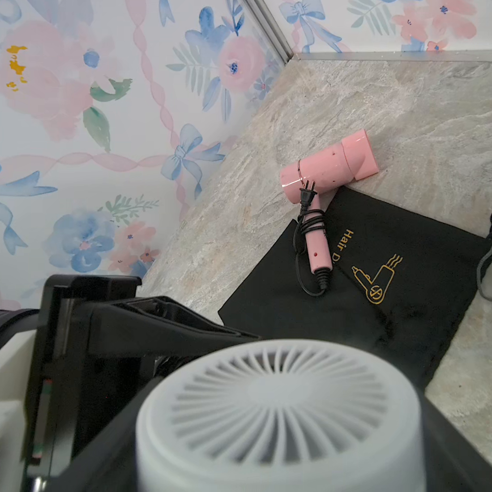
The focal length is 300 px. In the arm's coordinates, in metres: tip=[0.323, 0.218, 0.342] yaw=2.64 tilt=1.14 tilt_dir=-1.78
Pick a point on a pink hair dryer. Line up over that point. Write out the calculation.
Pink hair dryer: pixel (327, 171)
Where the gripper would land: (286, 395)
Error right in the picture ~ -0.086 m, after correcting for the viewing angle (in raw pixels, the point is right of the landing spot)
Error up in the picture ~ 0.345 m
Picture right, in the arm's axes = (cos(yaw), sin(yaw)) = (cos(2.64), sin(2.64)) = (-0.877, 0.481)
Picture up, in the arm's axes = (-sin(yaw), cos(yaw)) = (-0.481, -0.877)
Move = error right * picture right + error up * picture up = -0.086 * (-0.877, 0.481) + 0.345 * (-0.481, -0.877) = (-0.091, -0.344) m
Goal = tip + move = (0.323, 0.218) + (-0.091, -0.344) = (0.232, -0.126) m
Distance to move = sqrt((-0.091)**2 + (-0.344)**2) = 0.356 m
Lined up already (within 0.02 m)? 0.356 >= 0.02, so no
